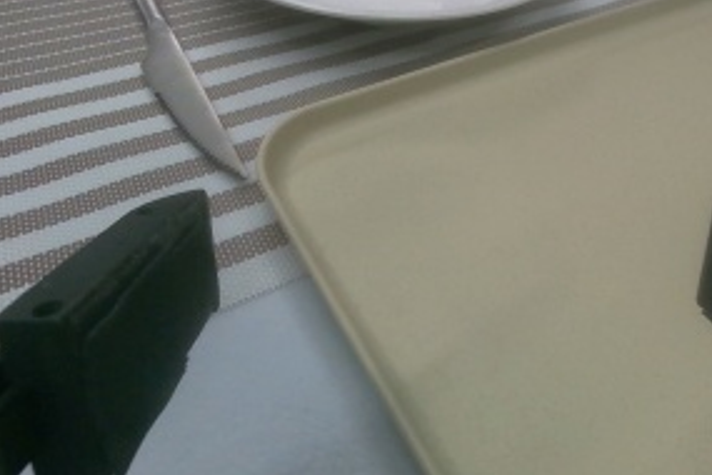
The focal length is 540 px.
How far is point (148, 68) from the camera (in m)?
0.250
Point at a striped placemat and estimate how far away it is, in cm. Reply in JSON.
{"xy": [53, 146], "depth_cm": 21.4}
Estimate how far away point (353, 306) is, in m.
0.171
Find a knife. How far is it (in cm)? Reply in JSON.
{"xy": [171, 78], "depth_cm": 24.6}
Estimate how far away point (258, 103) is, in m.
0.241
